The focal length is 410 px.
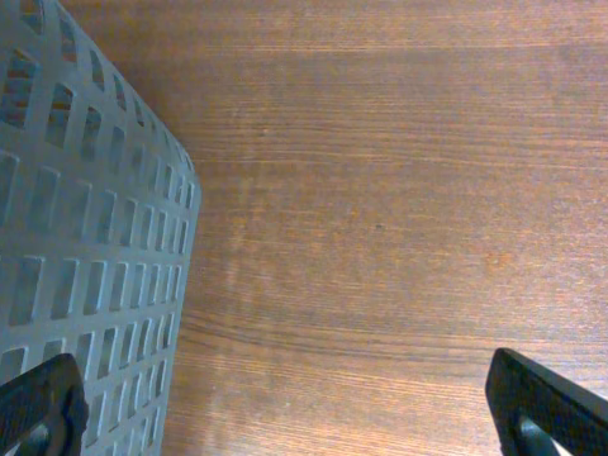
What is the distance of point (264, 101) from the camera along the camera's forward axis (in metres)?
0.386

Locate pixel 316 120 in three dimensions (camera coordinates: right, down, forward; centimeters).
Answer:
(1.0, -9.7, 37.5)

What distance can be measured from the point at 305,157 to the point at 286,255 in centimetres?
8.9

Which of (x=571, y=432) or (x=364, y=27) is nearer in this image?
(x=571, y=432)

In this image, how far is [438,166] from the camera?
352 millimetres

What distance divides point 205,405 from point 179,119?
267 mm

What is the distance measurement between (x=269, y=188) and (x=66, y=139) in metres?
0.211

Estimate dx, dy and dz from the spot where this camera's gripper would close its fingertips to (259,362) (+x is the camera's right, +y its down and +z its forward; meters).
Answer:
(-0.034, 0.082, 0.256)

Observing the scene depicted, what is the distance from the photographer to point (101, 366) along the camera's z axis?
221mm

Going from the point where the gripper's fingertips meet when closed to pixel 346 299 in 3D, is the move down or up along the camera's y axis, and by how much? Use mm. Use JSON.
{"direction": "down", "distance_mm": 26}

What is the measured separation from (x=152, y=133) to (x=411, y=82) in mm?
230

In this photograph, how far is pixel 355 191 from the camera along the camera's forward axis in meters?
0.360

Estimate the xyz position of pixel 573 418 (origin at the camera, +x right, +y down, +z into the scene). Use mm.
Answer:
(45, 32, 70)

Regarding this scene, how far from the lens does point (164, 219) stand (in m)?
0.292

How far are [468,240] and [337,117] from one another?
154mm

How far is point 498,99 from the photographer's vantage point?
353 millimetres

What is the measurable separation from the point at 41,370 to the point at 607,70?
42.9 cm

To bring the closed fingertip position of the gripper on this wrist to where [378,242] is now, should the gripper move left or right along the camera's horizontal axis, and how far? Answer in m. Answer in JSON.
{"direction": "right", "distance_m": 0.067}

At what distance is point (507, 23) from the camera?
14.24 inches

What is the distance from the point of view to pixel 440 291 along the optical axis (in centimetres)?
33.8

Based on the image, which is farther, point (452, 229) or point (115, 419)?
point (452, 229)

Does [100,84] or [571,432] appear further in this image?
[100,84]

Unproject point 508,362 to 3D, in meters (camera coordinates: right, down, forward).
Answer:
(0.044, 0.029, 0.089)

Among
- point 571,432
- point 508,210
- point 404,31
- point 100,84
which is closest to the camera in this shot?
point 571,432

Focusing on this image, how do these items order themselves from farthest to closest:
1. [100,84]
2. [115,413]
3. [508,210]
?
[508,210] > [115,413] > [100,84]

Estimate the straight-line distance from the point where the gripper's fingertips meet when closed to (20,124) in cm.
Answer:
13.5

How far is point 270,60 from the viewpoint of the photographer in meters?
0.392
